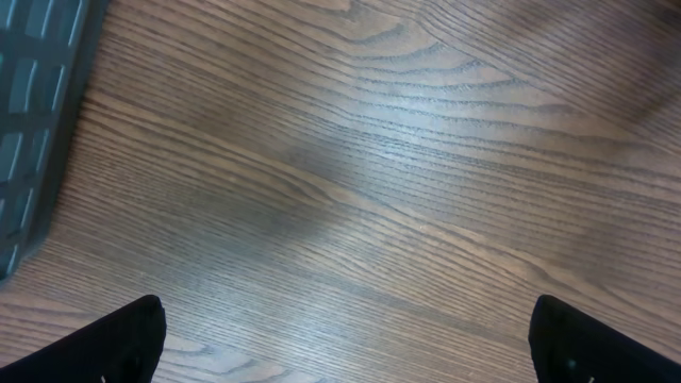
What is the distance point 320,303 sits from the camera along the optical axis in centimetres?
28.0

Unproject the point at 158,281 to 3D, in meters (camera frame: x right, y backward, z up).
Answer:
(-0.142, -0.264, -0.068)

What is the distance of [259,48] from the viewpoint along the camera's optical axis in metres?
0.238

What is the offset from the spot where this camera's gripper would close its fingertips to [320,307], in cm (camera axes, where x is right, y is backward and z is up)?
(-1.7, -18.6, -6.0)

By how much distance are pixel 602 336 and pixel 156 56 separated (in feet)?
0.892

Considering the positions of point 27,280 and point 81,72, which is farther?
point 27,280

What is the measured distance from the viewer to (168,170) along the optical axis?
0.816 ft

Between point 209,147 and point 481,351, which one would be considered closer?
point 209,147

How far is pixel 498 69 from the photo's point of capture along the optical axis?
25.6cm

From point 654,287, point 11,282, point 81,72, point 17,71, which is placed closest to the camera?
point 17,71

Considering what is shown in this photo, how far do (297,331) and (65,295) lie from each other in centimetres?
17.9

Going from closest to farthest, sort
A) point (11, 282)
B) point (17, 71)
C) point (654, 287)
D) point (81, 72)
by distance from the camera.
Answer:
point (17, 71)
point (81, 72)
point (11, 282)
point (654, 287)

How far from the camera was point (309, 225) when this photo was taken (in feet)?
0.873

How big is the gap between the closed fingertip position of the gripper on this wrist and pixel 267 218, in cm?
17.7

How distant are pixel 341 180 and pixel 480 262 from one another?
0.445 feet

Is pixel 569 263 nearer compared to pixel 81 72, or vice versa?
pixel 81 72

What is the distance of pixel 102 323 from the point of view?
7.4 centimetres

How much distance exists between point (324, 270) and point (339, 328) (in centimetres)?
5.3

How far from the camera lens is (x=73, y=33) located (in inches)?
7.31

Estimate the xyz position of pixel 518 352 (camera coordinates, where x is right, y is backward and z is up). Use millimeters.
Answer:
(158, -307, -144)

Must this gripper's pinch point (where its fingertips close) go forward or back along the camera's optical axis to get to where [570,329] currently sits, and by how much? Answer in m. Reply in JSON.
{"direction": "back", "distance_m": 0.021}

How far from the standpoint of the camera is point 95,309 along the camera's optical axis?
0.264 m

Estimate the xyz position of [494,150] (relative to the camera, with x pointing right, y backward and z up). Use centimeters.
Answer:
(11.8, -26.8, 3.3)

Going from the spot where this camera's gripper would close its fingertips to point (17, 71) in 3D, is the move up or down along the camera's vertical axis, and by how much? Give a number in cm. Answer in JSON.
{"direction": "up", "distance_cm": 8.8}

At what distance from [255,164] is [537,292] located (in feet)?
0.850

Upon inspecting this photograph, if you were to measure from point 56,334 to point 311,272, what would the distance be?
203mm

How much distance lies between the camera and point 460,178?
27.0cm
